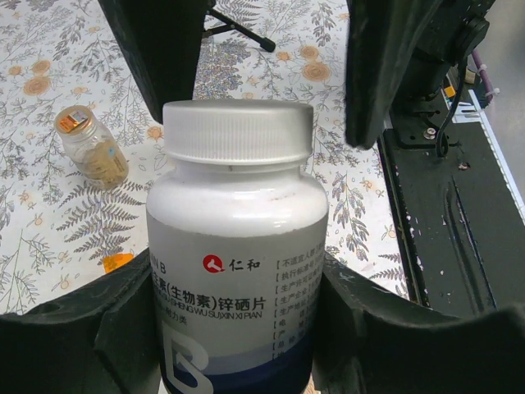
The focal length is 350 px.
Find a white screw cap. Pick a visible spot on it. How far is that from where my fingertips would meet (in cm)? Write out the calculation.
Where the fingertips would meet: at (236, 245), depth ~ 14.9 cm
White screw cap: at (221, 131), depth ~ 7.6 cm
Ahead = object depth - fingertip depth = 7.6 - 14.9 = -7.3 cm
Right of the fingertips ~ -0.2 cm
Down from the fingertips ~ -3.4 cm
Total distance = sqrt(ahead**2 + right**2 + down**2) = sqrt((-7.3)**2 + (-0.2)**2 + (-3.4)**2) = 8.1 cm
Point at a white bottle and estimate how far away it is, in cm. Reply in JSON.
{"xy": [236, 207], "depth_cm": 7.9}
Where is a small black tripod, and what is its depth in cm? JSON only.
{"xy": [267, 45], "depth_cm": 51.6}
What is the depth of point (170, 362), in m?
0.098
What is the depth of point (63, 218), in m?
0.402
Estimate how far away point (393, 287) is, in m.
0.348
